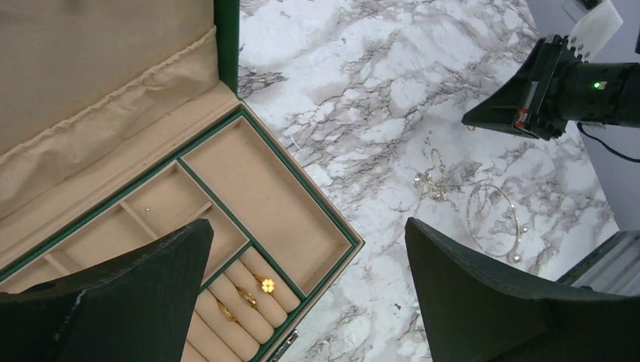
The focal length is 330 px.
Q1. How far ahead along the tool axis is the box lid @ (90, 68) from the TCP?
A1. 7.6 cm

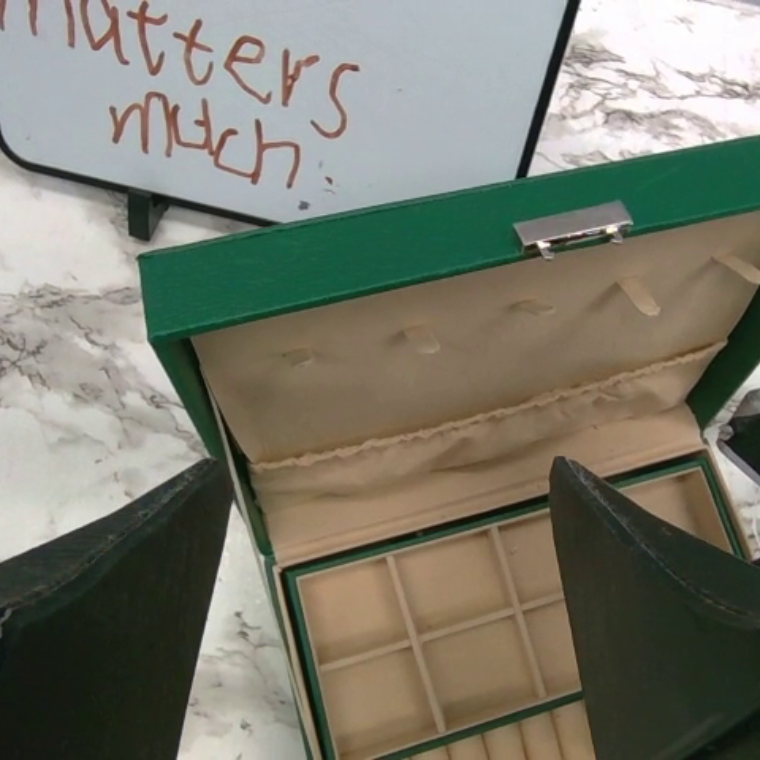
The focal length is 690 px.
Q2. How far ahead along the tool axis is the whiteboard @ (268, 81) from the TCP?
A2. 26.3 cm

